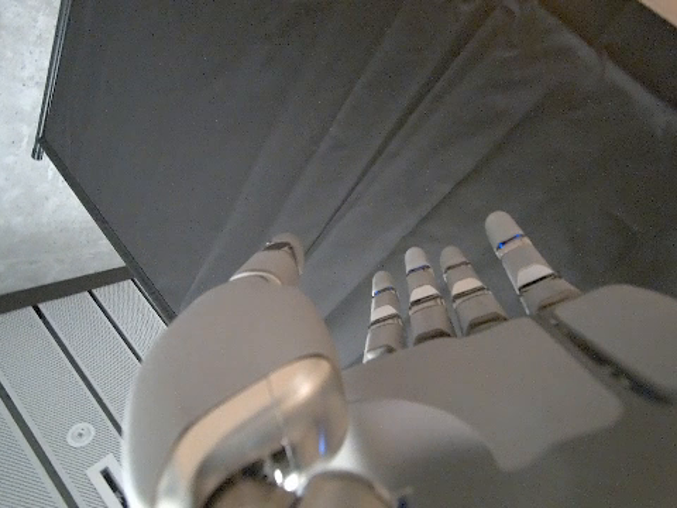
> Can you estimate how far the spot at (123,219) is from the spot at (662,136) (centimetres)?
96.3
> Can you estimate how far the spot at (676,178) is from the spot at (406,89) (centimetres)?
31.8
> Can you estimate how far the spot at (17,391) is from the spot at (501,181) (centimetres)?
161.4
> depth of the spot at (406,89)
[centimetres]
43.1
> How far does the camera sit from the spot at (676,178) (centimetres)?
34.5
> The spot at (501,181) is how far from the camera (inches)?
16.0
